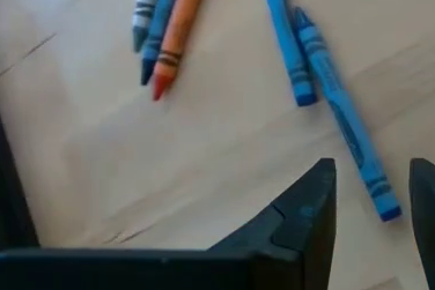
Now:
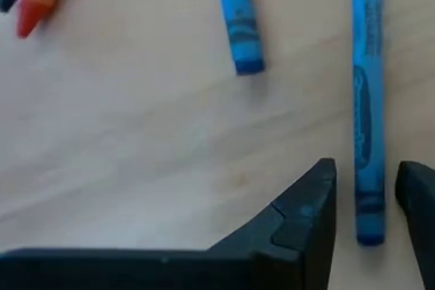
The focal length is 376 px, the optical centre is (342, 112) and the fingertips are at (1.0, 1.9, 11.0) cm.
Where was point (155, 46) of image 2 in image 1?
[241, 94]
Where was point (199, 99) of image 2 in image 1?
[273, 128]
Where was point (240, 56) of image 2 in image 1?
[298, 93]
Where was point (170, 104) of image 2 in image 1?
[253, 134]
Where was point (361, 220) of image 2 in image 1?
[377, 200]
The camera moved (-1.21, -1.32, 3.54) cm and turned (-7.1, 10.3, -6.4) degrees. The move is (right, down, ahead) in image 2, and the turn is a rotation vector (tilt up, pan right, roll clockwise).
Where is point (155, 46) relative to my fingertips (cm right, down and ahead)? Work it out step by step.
Match in image 1: (241, 94)
Lens distortion: small
Without the rotation = (241, 94) rotated by (7.1, -10.3, 6.4) degrees = (167, 28)
Parallax in y = 28 - 46 = -18 px
Pixels from centre = 28 - 112 = -84 px
Depth = (focal length · move down - pixels from centre · move ahead) / parallax = (376 · (-1.32) - (-84) · 3.54) / (-18) = (-496.32 - (-297.36)) / (-18) = -198.96 / (-18) = 11.1 cm
Right of the camera = (x - centre x) · depth / focal length = (155 - 342) · 11.1 / 376 = -5.5 cm
Down from the camera = (y - centre y) · depth / focal length = (46 - 112) · 11.1 / 376 = -1.9 cm
Offset = (right, down, depth) - fingertips = (-5.5, -1.9, 11.1) - (1.0, 1.9, 11.0) = (-6.5, -3.8, 0.1) cm
Would the fingertips close on that exact spot? no
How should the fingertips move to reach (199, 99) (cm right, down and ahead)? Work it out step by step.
Match in image 1: (273, 128)
Lens distortion: small
Without the rotation = (273, 128) rotated by (7.1, -10.3, 6.4) degrees = (201, 69)
Parallax in y = 69 - 99 = -30 px
Pixels from centre = 69 - 112 = -43 px
Depth = (focal length · move down - pixels from centre · move ahead) / parallax = (376 · (-1.32) - (-43) · 3.54) / (-30) = (-496.32 - (-152.22)) / (-30) = -344.1 / (-30) = 11.5 cm
Right of the camera = (x - centre x) · depth / focal length = (199 - 342) · 11.5 / 376 = -4.4 cm
Down from the camera = (y - centre y) · depth / focal length = (99 - 112) · 11.5 / 376 = -0.4 cm
Offset = (right, down, depth) - fingertips = (-4.4, -0.4, 11.5) - (1.0, 1.9, 11.0) = (-5.4, -2.3, 0.5) cm
Would the fingertips close on that exact spot? no
